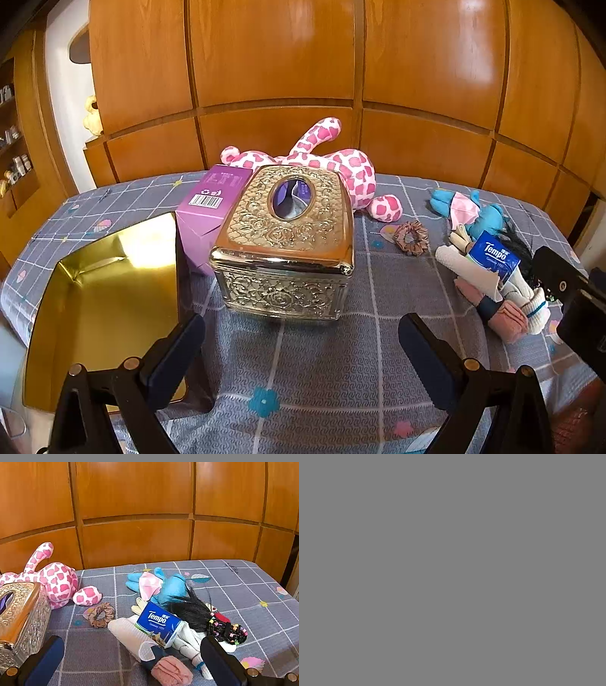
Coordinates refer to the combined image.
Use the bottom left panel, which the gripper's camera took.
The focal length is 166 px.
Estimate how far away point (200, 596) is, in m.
0.415
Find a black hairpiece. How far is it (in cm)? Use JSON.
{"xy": [189, 612], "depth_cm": 30.2}
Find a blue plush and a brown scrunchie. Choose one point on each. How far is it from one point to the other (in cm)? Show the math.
Blue plush: pixel (168, 585), depth: about 36.6 cm
Brown scrunchie: pixel (101, 612), depth: about 37.5 cm
Offset in the image plane: about 16.4 cm
Depth offset = 37.5 - 36.6 = 0.9 cm
Distance = sqrt(offset in the image plane^2 + depth offset^2) = sqrt(16.4^2 + 0.9^2) = 16.4 cm
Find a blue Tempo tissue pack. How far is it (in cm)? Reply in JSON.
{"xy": [160, 624], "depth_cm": 27.2}
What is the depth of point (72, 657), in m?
0.274
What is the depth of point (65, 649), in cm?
28.9
